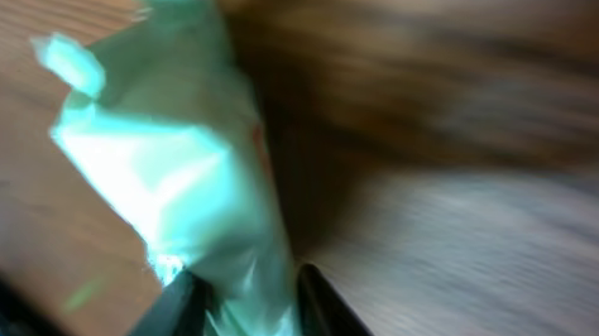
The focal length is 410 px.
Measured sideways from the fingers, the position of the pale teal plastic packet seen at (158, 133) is 0.018m left.
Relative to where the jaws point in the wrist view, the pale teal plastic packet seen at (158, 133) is 0.038m up.
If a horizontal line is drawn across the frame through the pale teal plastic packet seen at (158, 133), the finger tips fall below it.
